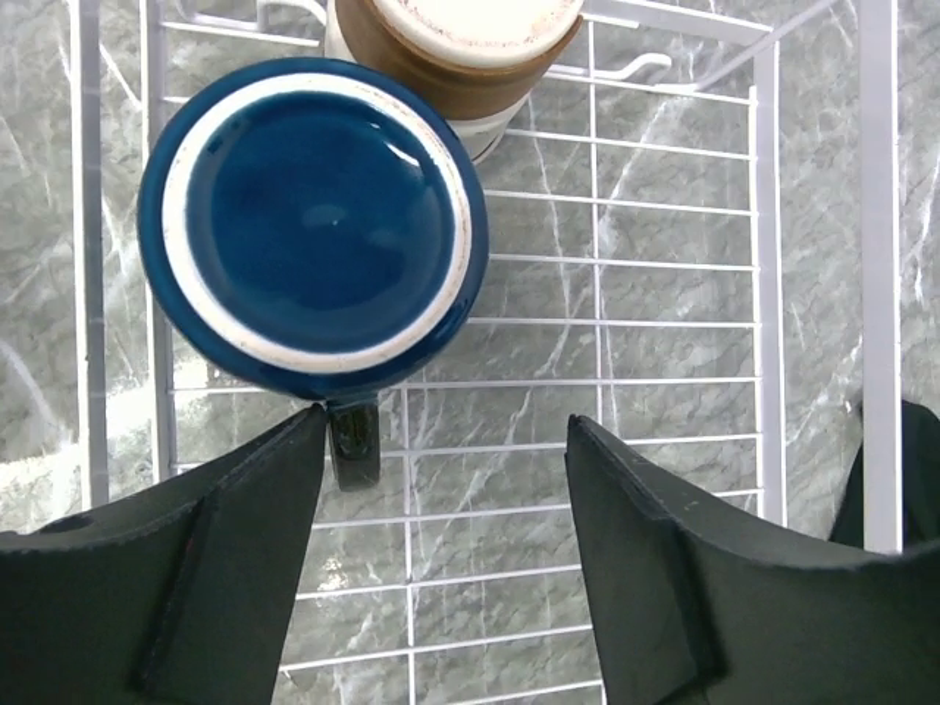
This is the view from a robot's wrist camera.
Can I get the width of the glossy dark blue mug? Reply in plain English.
I'd put it at 0.079 meters.
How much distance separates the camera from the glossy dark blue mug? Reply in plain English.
Close to 0.133 meters.
